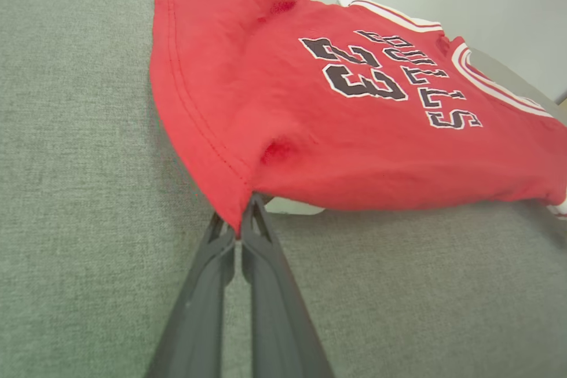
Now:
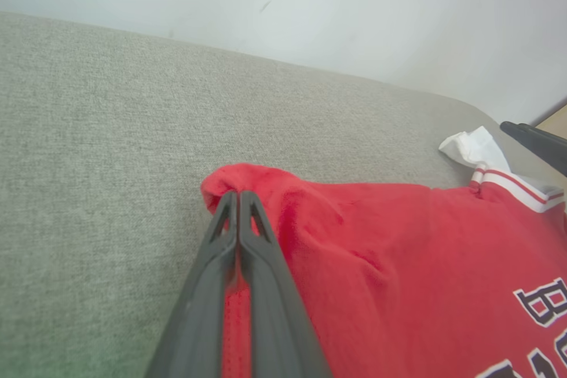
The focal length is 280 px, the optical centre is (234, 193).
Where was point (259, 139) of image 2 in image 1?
hidden
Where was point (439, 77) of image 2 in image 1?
[449, 22]
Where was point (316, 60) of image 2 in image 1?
hidden
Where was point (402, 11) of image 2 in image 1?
out of view
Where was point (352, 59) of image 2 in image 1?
hidden
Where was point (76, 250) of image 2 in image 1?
[133, 21]
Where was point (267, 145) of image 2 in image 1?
hidden
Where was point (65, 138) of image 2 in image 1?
out of view
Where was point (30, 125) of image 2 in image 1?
out of view
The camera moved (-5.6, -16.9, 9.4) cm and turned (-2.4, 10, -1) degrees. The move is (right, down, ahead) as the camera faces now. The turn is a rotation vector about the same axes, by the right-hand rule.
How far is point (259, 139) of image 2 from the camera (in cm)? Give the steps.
In image 1: hidden, so can't triangulate
Depth ~ 18.2 cm
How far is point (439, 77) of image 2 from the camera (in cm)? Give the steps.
In image 1: (449, 22)
Lens distortion: too large to triangulate
Depth ~ 60.9 cm
